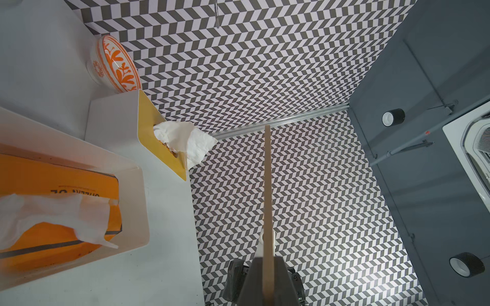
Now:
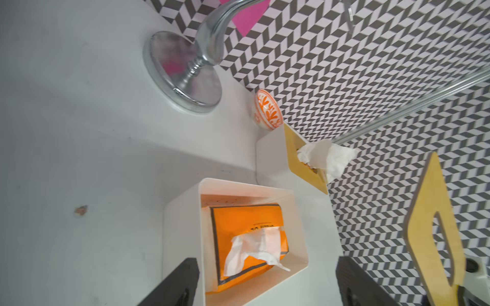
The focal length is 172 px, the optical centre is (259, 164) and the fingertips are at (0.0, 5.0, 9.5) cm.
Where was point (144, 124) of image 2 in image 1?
out of view
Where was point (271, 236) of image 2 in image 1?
[90, 205]
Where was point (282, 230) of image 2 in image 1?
[115, 205]
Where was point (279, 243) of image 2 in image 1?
[106, 218]
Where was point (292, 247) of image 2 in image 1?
[127, 227]
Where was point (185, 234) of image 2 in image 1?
out of view
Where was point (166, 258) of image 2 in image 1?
out of view
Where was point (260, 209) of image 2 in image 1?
[80, 173]
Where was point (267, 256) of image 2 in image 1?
[78, 228]
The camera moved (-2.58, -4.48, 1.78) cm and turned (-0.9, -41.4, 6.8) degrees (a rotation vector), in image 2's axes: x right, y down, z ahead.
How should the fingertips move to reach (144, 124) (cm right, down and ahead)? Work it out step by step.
Same point in image 1: out of view, so can't triangulate
Depth by eye ≈ 26.1 cm
Right of the camera ≈ -17.7 cm
Down from the camera ≈ -5.7 cm
Offset = (right, down, depth) − fingertips = (-17.7, -5.7, 26.1) − (0.0, 5.0, 9.5) = (-17.7, -10.7, 16.6) cm
Between the fingers? no
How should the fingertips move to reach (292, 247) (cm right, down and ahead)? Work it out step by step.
Same point in image 1: (127, 227)
Lens distortion: small, but non-square pixels can throw off triangulation
Depth by eye ≈ 32.1 cm
Right of the camera ≈ 5.9 cm
Down from the camera ≈ 14.4 cm
Offset = (right, down, depth) − fingertips = (5.9, 14.4, 32.1) − (0.0, 5.0, 9.5) = (5.9, 9.4, 22.6) cm
Between the fingers? no
